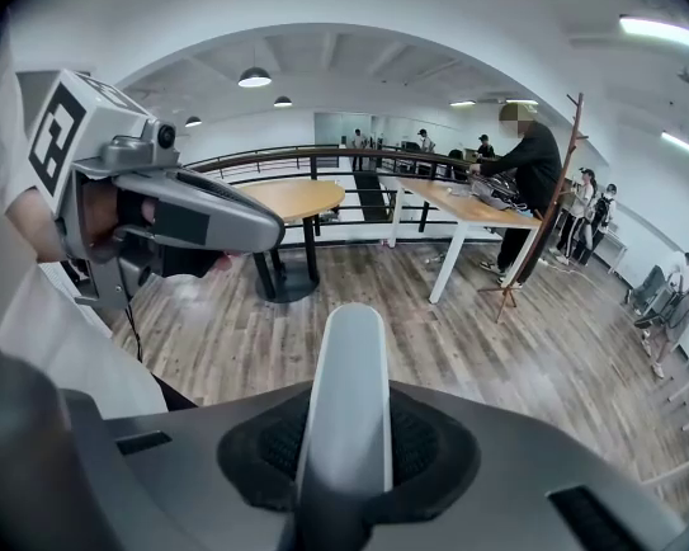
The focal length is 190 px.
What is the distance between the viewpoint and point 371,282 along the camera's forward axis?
1.661 m

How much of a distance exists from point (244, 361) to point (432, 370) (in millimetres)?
1160

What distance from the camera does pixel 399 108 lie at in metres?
5.371

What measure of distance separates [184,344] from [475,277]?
103.36 inches

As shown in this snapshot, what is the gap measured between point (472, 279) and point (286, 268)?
1.855 m

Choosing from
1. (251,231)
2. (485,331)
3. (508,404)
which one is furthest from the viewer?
(485,331)

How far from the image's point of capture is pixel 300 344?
1170mm

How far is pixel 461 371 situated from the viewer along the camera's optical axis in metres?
0.998

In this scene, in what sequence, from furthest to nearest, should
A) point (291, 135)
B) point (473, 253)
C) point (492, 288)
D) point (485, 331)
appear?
point (291, 135)
point (473, 253)
point (492, 288)
point (485, 331)

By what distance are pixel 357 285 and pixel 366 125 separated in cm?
719.1

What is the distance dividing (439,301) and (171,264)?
1.655 meters

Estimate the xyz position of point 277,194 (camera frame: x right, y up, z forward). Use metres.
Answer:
(-0.446, 0.536, 1.196)

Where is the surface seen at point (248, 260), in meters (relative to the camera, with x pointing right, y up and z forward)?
(-1.013, 0.159, 1.907)

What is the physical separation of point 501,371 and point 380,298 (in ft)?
3.374

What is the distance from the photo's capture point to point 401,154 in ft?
5.643

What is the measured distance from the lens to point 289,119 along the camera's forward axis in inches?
218.40

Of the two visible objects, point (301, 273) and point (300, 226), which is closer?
point (301, 273)

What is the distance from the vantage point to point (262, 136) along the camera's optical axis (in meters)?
5.646

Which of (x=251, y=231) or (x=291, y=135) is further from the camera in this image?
(x=291, y=135)

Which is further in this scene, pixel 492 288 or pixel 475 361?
pixel 492 288

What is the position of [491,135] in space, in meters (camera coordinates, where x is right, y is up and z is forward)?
(4.707, 4.627, 4.506)

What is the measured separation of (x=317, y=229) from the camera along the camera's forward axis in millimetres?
2115

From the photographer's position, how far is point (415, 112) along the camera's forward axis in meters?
5.405
